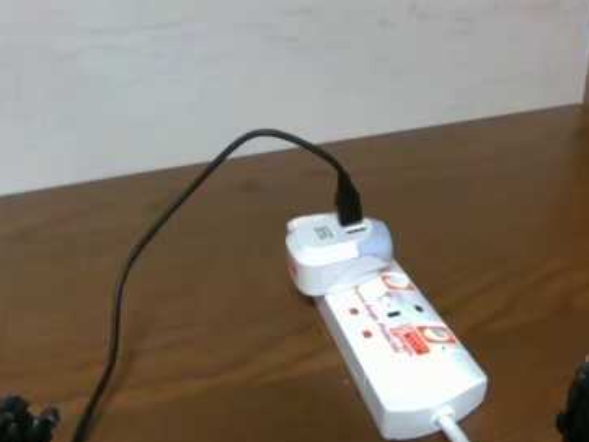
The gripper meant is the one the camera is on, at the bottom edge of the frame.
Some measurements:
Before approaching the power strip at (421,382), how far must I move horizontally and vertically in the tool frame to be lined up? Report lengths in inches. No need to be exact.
Right by 3 in and down by 5 in
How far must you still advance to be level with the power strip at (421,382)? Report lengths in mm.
156 mm
